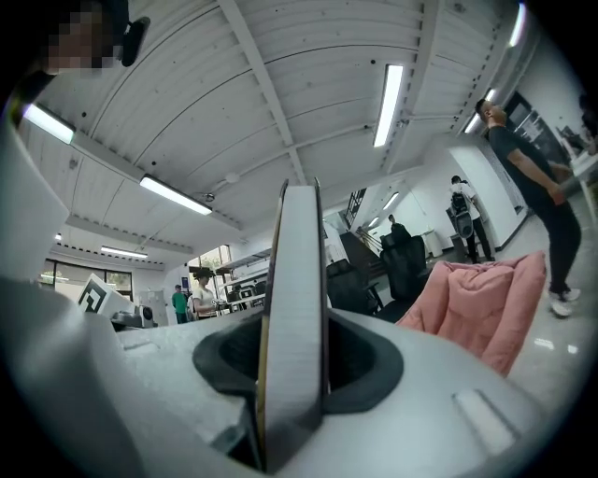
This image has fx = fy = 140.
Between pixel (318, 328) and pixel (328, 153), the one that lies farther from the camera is pixel (328, 153).
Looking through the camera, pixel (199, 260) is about 5.53 meters away.
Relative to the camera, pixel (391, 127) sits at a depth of 1.88 meters.
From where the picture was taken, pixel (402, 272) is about 1.28 meters away.
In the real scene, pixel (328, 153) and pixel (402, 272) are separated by 2.23 meters, point to point.
